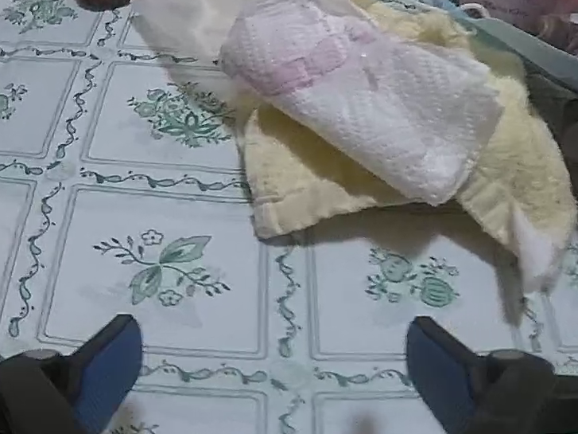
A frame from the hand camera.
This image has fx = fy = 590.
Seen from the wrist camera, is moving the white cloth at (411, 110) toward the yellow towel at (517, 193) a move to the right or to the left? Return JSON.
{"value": "right"}
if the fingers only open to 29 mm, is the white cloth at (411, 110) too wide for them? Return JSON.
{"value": true}
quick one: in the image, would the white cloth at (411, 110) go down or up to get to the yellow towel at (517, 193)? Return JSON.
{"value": "down"}
